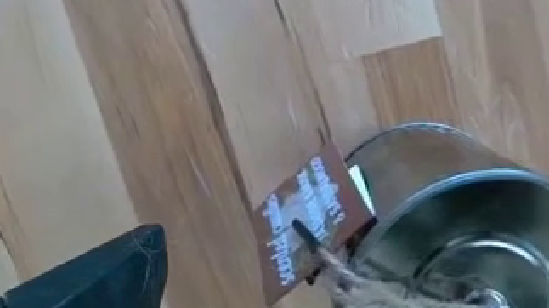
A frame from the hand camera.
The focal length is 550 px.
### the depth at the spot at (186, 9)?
Roughly 207 millimetres from the viewpoint.

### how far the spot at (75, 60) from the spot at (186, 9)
Around 45 millimetres.

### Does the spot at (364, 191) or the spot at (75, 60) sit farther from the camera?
The spot at (75, 60) lies farther out.

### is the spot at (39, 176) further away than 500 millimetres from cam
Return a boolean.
false

